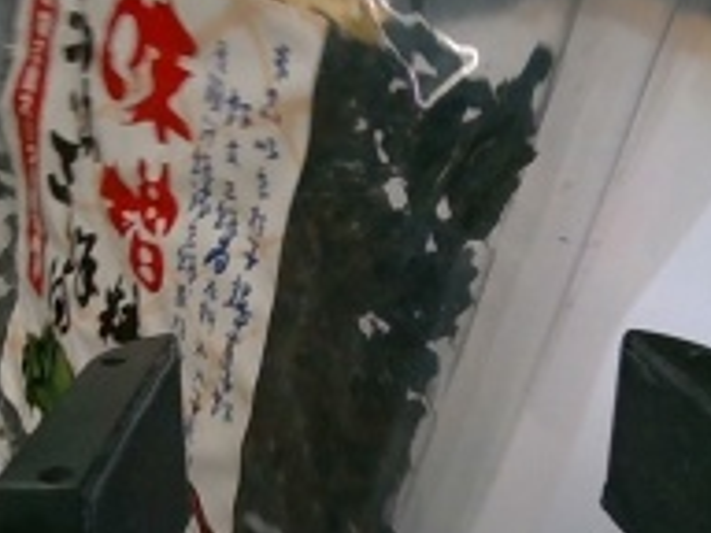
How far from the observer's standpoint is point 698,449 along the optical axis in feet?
0.272

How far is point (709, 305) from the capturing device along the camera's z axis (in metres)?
0.337

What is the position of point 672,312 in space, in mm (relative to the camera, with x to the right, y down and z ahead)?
(131, 20, 337)

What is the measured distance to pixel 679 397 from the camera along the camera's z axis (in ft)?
0.285

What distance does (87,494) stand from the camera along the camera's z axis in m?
0.067

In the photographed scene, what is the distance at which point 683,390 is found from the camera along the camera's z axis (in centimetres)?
8.6

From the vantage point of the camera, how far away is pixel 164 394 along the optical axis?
9.2cm

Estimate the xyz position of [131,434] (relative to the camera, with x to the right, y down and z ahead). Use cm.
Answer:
(-2.3, 1.7, 7.9)

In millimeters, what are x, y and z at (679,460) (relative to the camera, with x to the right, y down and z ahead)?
(35, 21, 87)

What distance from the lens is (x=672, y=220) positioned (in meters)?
0.366

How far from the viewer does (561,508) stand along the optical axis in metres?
0.269

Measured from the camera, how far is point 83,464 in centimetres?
7.0
